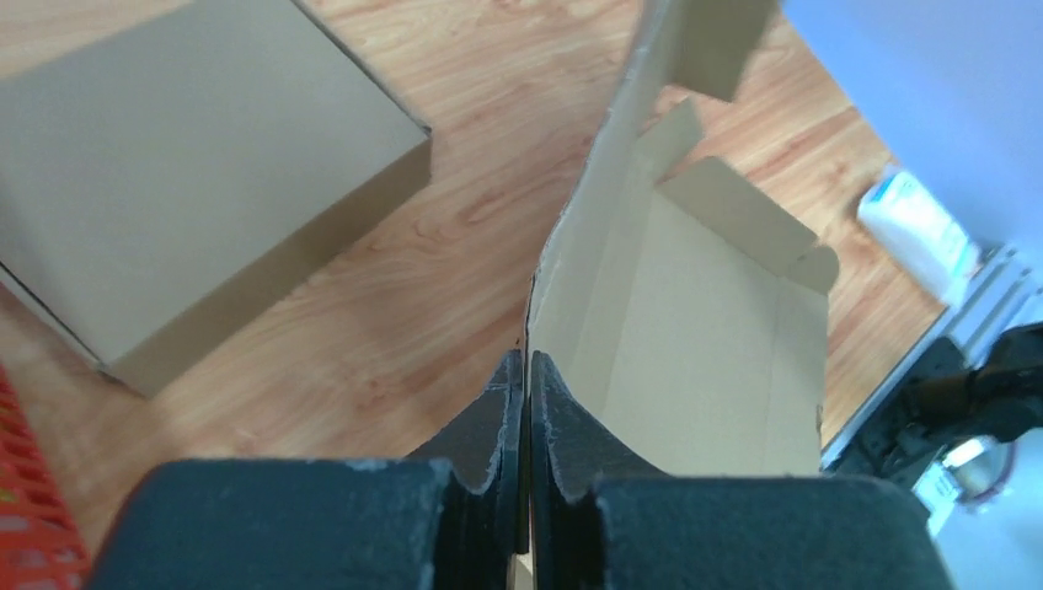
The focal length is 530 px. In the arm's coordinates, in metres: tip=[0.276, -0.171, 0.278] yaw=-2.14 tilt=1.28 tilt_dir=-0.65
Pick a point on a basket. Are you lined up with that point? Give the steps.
Basket: pixel (44, 562)
Where the gripper would land if lowered vertically: (426, 452)
Error right in the picture ≈ -0.186 m
Error up in the picture ≈ -0.066 m
Picture right, in the arm's axes = (cos(yaw), sin(yaw)) = (cos(-2.14), sin(-2.14)) = (-0.539, -0.842)
Picture up, in the arm's axes = (-sin(yaw), cos(yaw)) = (0.842, -0.539)
Move = error right × picture right + error up × picture up = -0.186 × (-0.539, -0.842) + (-0.066) × (0.842, -0.539) = (0.045, 0.192) m
Goal = tip + move = (0.276, -0.171) + (0.045, 0.192) = (0.321, 0.021) m
Length of the move = √(0.045² + 0.192²) = 0.197 m
Lined up (within 0.02 m)? 0.197 ≥ 0.02, so no
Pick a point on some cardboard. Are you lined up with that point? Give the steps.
Cardboard: pixel (193, 135)
Where the gripper would land if lowered vertically: (426, 452)
Error right in the picture ≈ -0.175 m
Error up in the picture ≈ 0.187 m
Picture right, in the arm's axes = (cos(yaw), sin(yaw)) = (cos(-2.14), sin(-2.14)) = (-0.539, -0.842)
Picture up, in the arm's axes = (-sin(yaw), cos(yaw)) = (0.842, -0.539)
Move = error right × picture right + error up × picture up = -0.175 × (-0.539, -0.842) + 0.187 × (0.842, -0.539) = (0.252, 0.047) m
Goal = tip + move = (0.276, -0.171) + (0.252, 0.047) = (0.528, -0.124) m
Length of the move = √(0.252² + 0.047²) = 0.256 m
Lined up (within 0.02 m)? 0.256 ≥ 0.02, so no
